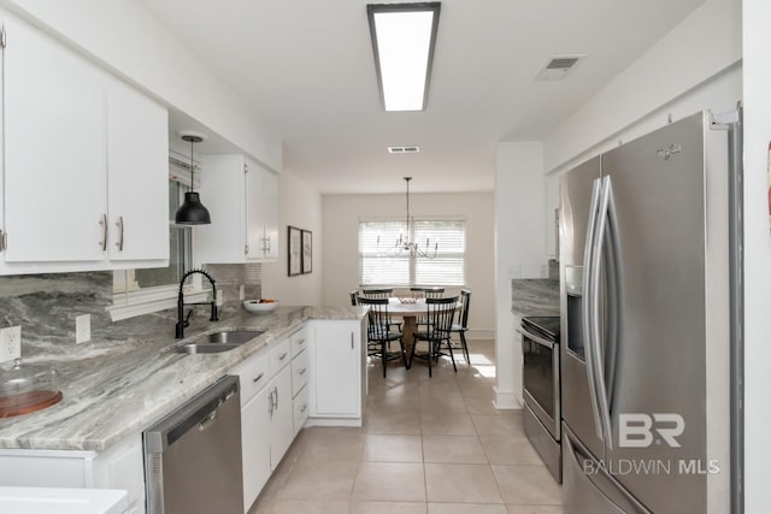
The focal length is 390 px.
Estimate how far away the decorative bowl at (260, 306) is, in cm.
331.7
